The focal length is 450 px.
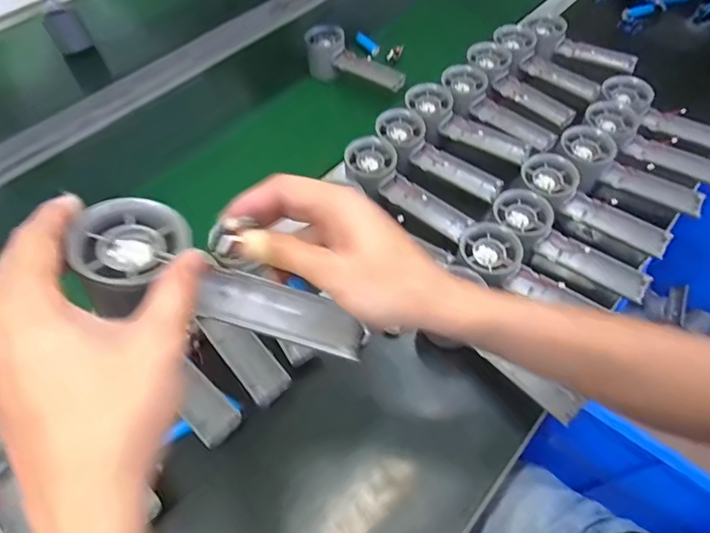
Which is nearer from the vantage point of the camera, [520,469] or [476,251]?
[476,251]

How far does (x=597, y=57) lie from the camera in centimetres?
61.3

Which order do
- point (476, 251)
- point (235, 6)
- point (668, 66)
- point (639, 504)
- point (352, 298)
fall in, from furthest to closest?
point (235, 6), point (668, 66), point (639, 504), point (476, 251), point (352, 298)

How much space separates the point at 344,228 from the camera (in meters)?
0.246

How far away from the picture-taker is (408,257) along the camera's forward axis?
9.67 inches

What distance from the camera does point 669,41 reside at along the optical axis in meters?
0.766

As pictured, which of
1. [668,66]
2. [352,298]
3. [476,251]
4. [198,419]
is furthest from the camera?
[668,66]

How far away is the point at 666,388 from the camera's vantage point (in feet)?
0.921

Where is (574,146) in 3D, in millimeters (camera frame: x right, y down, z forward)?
(243, -133, 498)

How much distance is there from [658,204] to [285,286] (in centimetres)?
43.6

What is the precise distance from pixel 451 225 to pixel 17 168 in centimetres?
57.7

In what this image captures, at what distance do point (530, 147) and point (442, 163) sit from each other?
4.21 inches

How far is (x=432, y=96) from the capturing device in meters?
0.542

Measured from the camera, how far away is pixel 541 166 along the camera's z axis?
1.580 feet

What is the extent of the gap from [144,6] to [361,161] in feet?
2.858

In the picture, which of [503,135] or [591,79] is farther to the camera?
[591,79]

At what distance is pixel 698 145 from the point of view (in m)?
0.522

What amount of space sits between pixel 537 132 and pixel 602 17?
36.4 cm

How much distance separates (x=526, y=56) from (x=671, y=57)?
1.202 ft

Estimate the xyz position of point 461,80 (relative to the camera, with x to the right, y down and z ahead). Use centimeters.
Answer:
(13.4, -23.3, 56.4)

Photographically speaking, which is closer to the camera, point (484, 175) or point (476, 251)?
point (476, 251)

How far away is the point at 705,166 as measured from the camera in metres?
0.492

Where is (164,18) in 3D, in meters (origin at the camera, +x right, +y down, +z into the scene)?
(-0.452, -0.589, 1.067)
